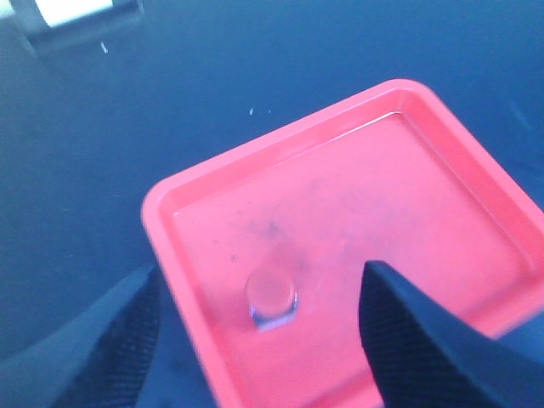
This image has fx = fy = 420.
Please give the horizontal and the vertical move that line up the jaws with the red-capped mushroom-head push-button switch. I need it in m. Roughly is fine.
Right by 0.01 metres, down by 0.13 metres.

Forward distance along the gripper's axis, fingertips to the red-capped mushroom-head push-button switch, in m? Roughly is fine.
~0.16 metres.

